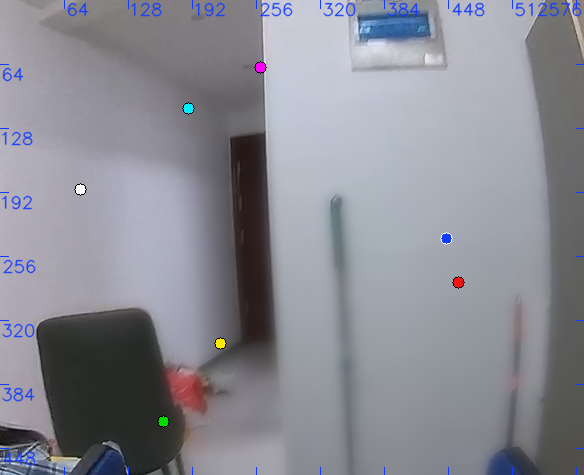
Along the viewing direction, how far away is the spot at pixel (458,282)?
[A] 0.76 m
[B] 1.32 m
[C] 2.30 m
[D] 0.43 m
B
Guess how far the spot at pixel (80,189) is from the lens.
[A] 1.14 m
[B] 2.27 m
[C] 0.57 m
B
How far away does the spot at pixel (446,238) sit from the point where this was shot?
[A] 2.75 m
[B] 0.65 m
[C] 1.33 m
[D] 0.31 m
C
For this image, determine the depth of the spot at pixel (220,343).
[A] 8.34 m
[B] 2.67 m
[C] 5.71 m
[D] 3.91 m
D
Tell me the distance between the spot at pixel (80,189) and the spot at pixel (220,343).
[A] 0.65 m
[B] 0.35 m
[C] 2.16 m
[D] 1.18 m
C
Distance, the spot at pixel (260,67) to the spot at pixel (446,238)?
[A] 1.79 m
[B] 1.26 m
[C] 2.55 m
C
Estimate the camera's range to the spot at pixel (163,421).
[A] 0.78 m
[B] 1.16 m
B
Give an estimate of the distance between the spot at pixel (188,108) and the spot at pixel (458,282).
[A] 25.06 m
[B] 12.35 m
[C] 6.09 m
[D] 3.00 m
D
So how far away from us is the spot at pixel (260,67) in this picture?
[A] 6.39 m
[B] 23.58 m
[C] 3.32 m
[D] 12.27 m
C
